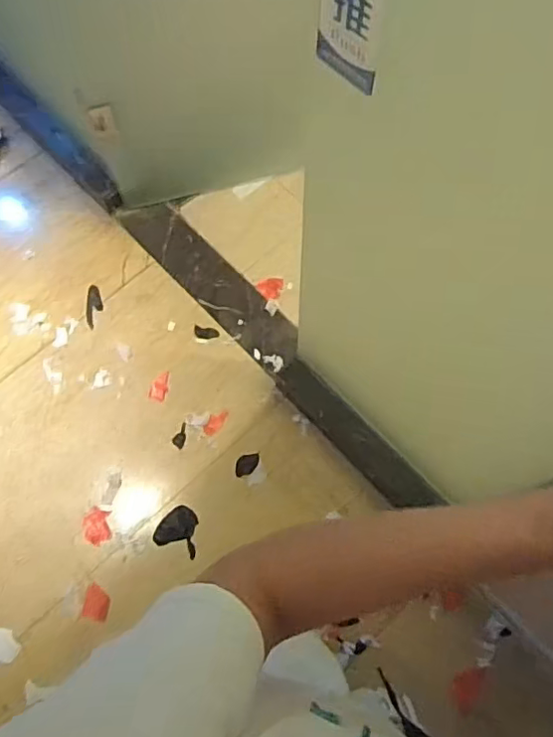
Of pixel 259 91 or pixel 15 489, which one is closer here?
pixel 15 489

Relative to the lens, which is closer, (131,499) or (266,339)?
(131,499)

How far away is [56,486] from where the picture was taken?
1402 mm

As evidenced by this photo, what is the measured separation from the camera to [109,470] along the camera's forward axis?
56.14 inches

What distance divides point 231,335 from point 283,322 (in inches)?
5.80

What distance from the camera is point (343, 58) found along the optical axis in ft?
1.907

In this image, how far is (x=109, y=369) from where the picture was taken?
1528 millimetres

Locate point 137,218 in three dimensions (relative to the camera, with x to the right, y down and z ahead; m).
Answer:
(-0.408, -0.444, 1.693)

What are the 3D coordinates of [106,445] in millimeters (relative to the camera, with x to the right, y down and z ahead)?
(-426, 194, 1446)

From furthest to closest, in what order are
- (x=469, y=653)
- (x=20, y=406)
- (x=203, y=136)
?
(x=203, y=136) → (x=20, y=406) → (x=469, y=653)

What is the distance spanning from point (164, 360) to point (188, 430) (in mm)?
209

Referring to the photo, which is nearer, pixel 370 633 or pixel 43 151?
pixel 370 633

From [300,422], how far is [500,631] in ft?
2.130

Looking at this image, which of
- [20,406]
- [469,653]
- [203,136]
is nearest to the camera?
[469,653]

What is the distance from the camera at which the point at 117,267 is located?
161.6 centimetres

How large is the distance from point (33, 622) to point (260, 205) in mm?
1233

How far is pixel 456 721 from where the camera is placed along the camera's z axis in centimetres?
125.7

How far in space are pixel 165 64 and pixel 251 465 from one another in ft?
3.448

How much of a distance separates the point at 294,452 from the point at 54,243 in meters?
0.920

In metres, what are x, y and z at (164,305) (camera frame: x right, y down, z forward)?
(-0.309, -0.174, 1.589)

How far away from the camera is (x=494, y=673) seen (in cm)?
126.2

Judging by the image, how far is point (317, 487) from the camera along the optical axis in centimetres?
139.3

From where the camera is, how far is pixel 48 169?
5.663 ft
